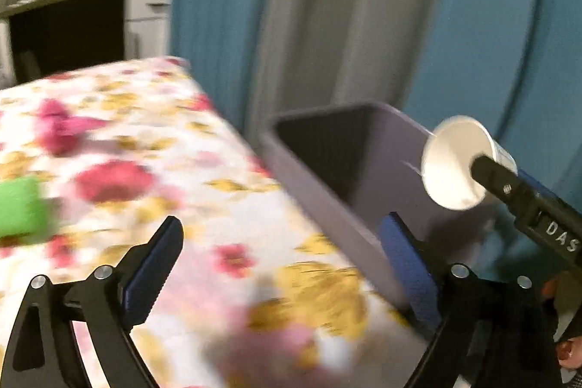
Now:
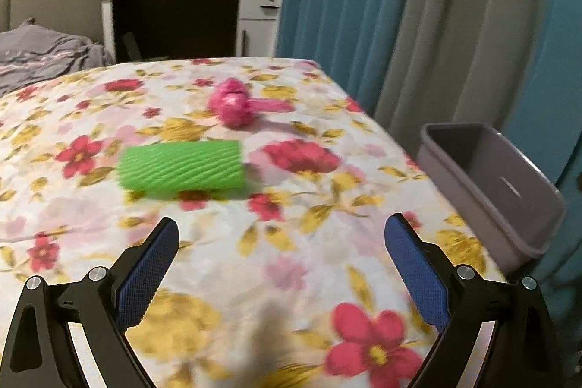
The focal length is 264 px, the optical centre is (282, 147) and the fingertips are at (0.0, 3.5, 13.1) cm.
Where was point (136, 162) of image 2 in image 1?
out of view
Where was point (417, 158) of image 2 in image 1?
[266, 162]
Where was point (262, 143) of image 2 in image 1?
[76, 170]
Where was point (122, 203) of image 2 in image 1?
out of view
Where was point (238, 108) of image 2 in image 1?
[51, 133]
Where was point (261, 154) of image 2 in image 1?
[71, 184]
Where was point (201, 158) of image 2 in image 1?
[0, 201]
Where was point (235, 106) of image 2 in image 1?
[49, 131]
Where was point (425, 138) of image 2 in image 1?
[265, 136]
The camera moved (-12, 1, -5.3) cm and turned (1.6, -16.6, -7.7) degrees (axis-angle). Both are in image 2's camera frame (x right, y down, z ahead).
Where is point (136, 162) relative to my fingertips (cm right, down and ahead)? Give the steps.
Same point in image 1: out of view, so can't triangulate
Depth by eye ≈ 21.9 cm
Right of the camera ≈ -13.6 cm
Down from the camera ≈ 1.4 cm
From the fingertips = (right, down, depth) − fingertips = (-13.6, 1.4, 21.9) − (0.0, 3.5, 13.1) = (-13.6, -2.1, 8.8) cm
Would closing now pinch that exact spot? no
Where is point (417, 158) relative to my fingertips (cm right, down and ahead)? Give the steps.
Same point in image 1: (266, 162)
Lens distortion: too large to triangulate
Depth by eye ≈ 31.2 cm
Right of the camera ≈ 17.8 cm
Down from the camera ≈ 1.4 cm
From the fingertips = (right, down, depth) − fingertips = (17.8, 1.4, 31.2) − (0.0, 3.5, 13.1) = (17.8, -2.1, 18.1) cm
Would closing now pinch that exact spot? no
